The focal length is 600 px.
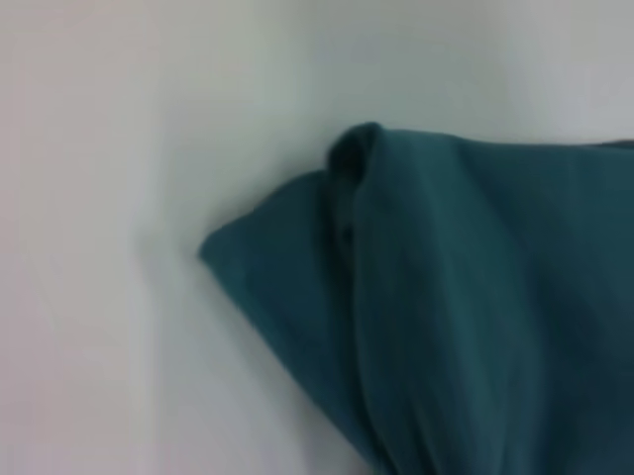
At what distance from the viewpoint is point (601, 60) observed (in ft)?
1.083

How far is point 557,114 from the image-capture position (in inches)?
12.16

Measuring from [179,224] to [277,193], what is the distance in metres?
0.041

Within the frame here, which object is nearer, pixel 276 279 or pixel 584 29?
pixel 276 279

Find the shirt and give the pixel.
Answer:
(475,317)

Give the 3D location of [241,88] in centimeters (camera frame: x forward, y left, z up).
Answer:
(25.1, 2.9, 6.4)

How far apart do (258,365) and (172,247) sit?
56mm

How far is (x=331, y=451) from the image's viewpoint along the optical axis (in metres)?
0.235

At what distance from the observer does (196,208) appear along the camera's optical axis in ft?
0.769

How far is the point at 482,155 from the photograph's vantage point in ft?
0.907

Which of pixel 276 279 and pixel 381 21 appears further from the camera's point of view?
pixel 381 21

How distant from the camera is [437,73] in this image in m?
0.288

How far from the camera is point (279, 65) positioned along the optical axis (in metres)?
0.258

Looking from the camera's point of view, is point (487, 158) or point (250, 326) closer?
point (250, 326)

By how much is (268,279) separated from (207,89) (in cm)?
8.1

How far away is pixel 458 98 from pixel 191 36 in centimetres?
12.7

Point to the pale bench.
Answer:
[90, 297]

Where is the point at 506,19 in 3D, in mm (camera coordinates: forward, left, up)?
(310, -100, 114)

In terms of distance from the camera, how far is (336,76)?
268mm
